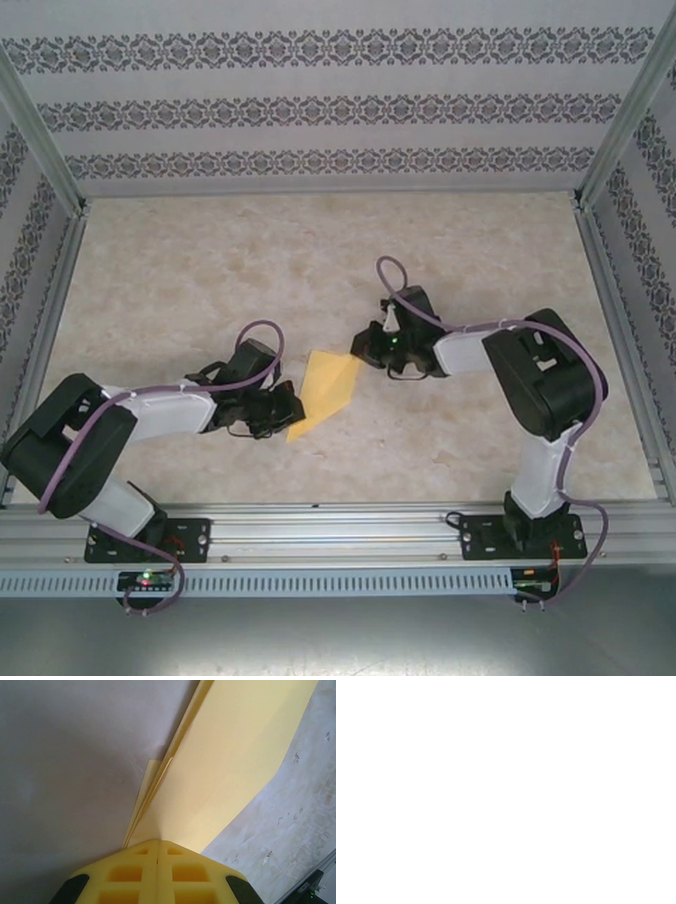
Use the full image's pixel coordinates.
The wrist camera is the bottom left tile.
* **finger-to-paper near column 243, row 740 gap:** 6.4 centimeters
